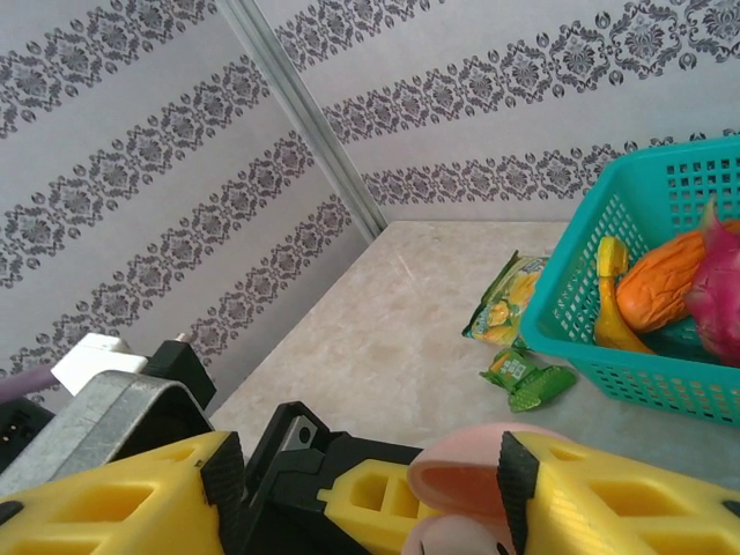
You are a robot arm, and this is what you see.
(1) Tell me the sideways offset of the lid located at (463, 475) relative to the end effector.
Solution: 2.0 centimetres right, roughly.
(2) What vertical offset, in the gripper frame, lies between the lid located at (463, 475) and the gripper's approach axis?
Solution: I'd say 1.2 centimetres down.
